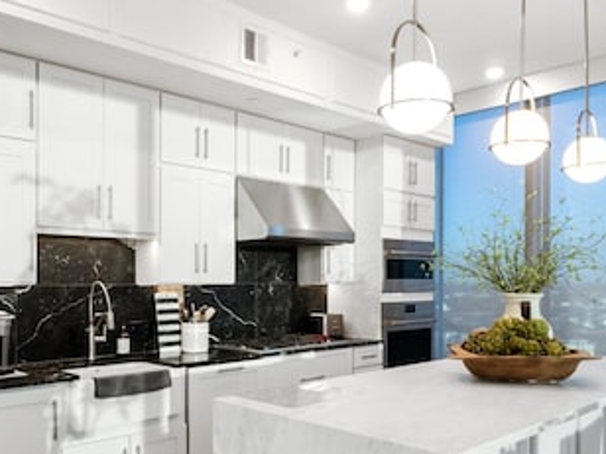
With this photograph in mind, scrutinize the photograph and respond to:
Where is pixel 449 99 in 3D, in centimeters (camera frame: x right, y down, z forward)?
(51, -44, 229)

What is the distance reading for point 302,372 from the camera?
431 cm

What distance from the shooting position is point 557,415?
206 cm

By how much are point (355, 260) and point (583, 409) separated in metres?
3.05

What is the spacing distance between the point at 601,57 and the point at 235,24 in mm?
2750

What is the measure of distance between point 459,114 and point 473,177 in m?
0.58

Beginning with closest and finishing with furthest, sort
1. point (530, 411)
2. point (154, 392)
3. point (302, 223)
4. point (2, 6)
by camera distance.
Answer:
point (530, 411) < point (2, 6) < point (154, 392) < point (302, 223)

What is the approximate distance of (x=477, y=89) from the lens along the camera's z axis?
5620mm

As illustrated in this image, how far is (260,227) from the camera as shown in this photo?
4.24 m

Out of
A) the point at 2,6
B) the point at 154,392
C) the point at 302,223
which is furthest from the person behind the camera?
the point at 302,223

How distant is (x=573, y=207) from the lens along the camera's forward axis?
492 centimetres

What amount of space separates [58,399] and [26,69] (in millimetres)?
1714

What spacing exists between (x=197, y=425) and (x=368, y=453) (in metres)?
2.08

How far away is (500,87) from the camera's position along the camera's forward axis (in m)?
5.47

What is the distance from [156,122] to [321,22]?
1.20 m

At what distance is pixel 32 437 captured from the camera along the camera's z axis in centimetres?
296

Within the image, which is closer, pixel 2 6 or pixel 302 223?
pixel 2 6

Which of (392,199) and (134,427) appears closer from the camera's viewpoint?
(134,427)

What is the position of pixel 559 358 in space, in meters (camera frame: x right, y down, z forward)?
(1.02, 0.53, 2.57)

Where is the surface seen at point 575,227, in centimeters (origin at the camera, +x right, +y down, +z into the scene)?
(203, 1, 488)

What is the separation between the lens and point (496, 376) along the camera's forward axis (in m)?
2.66

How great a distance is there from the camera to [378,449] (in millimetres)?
1817
